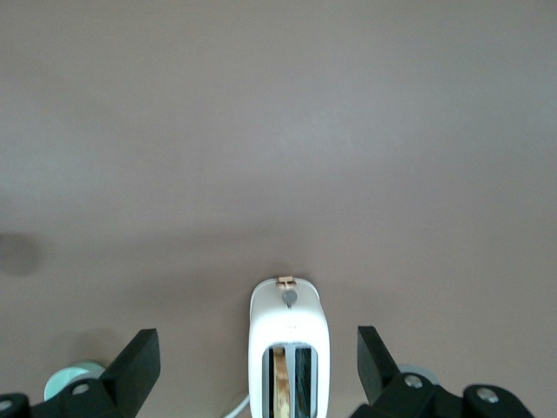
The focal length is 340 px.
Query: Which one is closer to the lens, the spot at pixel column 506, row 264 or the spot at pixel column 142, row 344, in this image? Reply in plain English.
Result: That's the spot at pixel column 142, row 344.
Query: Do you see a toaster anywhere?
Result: yes
